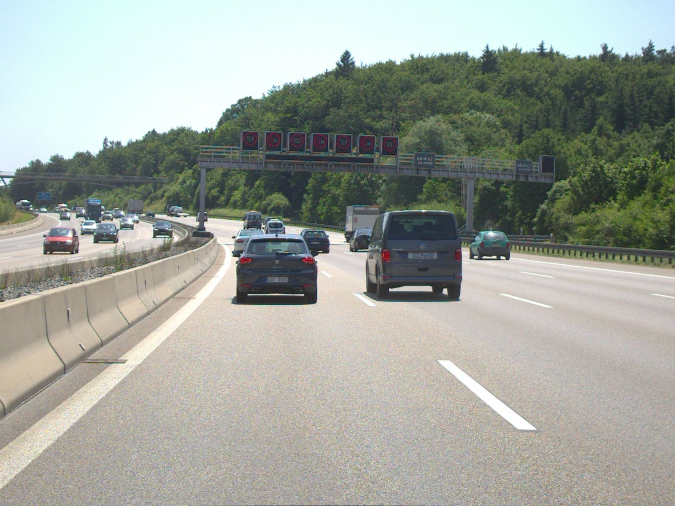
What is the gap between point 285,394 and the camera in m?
13.4

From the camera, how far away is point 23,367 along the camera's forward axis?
1270 centimetres

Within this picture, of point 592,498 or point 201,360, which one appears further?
point 201,360

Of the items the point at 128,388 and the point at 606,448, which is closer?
the point at 606,448

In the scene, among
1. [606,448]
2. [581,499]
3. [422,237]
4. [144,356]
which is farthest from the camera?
[422,237]

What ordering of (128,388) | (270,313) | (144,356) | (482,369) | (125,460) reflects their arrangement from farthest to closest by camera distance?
(270,313)
(144,356)
(482,369)
(128,388)
(125,460)

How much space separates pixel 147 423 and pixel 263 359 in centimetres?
564

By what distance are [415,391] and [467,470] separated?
4.39 meters

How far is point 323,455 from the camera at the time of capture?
9.74 m

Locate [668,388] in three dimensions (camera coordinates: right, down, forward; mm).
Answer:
(3215, 1307, 14075)

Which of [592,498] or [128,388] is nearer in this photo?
[592,498]

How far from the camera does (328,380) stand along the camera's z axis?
14.5 metres

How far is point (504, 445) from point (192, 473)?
2529 mm

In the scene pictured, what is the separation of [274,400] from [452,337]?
7.63m

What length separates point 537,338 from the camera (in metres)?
20.3

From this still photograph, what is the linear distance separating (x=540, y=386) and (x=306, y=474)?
553 cm

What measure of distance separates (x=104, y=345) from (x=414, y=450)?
8.40m

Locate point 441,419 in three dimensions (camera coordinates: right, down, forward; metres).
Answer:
(0.84, 1.34, 11.70)

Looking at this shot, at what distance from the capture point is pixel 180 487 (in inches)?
335

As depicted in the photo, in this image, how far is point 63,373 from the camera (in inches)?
555

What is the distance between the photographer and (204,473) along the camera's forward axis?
902 centimetres

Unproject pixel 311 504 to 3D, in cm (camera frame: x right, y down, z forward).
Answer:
(-15, 138, 799)

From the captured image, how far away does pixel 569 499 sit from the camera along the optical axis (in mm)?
8273
